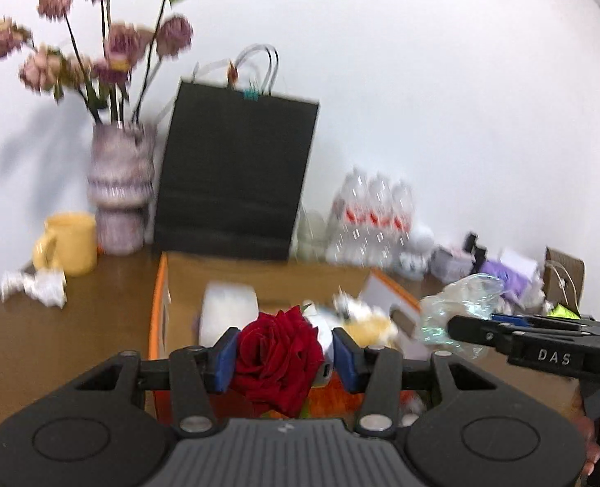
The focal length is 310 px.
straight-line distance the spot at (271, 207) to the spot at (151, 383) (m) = 0.472
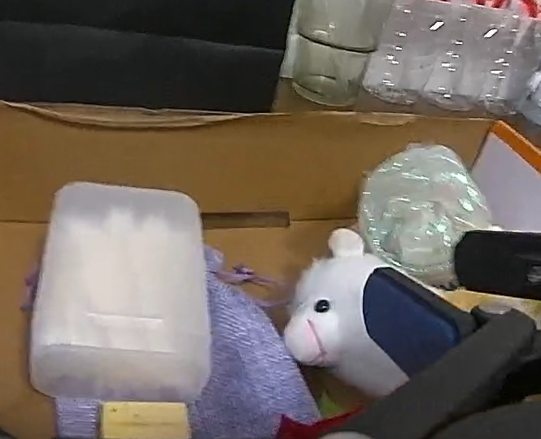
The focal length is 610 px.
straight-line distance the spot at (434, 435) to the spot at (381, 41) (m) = 0.494
